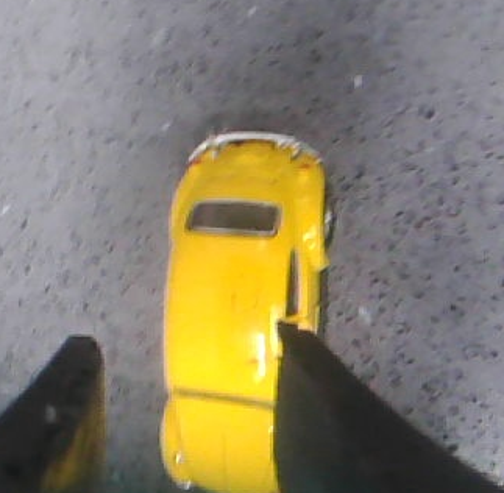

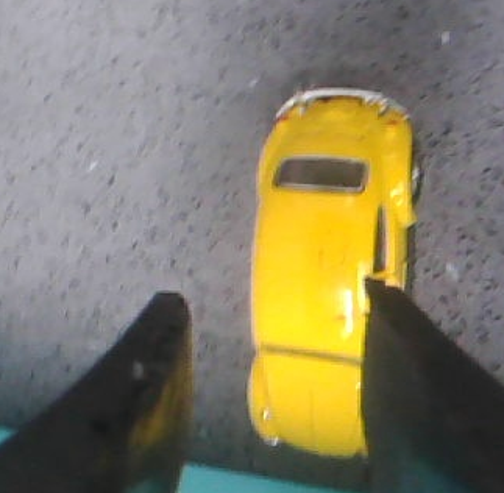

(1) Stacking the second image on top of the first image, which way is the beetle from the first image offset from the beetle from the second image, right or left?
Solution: Left.
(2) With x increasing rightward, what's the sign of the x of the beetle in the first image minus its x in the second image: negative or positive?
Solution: Negative.
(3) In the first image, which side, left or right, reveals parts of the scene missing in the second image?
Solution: Right.
